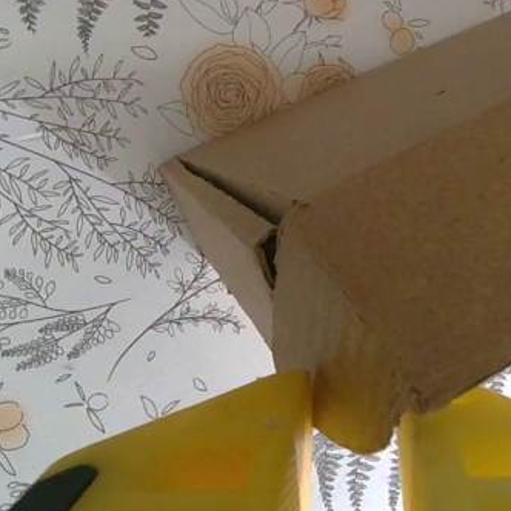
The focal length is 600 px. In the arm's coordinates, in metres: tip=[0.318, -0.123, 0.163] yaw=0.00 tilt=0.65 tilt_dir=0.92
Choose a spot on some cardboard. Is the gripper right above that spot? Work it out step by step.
Cardboard: pixel (424, 219)
Going straight down, the gripper lands at: (356, 397)
Error right in the image ≈ 0.005 m
Error up in the image ≈ 0.028 m
Image right, in the arm's axes = (cos(yaw), sin(yaw)) = (cos(0.00), sin(0.00)) = (1.000, 0.000)
Image up, in the arm's axes = (-sin(yaw), cos(yaw)) = (0.000, 1.000)
Move = error right × image right + error up × image up = 0.005 × (1.000, 0.000) + 0.028 × (0.000, 1.000) = (0.005, 0.028) m
Target = tip + move = (0.318, -0.123) + (0.005, 0.028) = (0.323, -0.095) m
Length of the move = √(0.005² + 0.028²) = 0.028 m
Lined up (within 0.02 m)? 0.028 ≥ 0.02, so no
